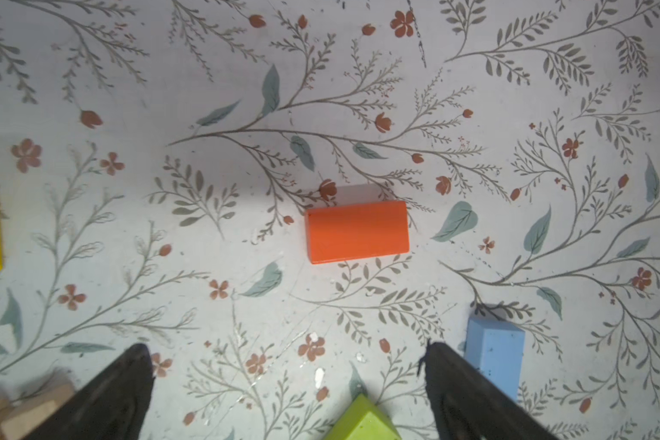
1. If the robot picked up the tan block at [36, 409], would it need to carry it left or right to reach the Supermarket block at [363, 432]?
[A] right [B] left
A
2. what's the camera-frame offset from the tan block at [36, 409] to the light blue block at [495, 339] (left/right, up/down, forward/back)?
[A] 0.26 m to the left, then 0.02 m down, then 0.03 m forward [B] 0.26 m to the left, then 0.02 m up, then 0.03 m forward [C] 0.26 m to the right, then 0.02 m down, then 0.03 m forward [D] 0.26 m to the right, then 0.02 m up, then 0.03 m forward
D
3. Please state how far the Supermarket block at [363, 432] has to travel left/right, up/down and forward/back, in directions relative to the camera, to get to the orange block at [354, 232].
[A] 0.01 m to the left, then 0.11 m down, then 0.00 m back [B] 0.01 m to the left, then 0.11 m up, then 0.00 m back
B
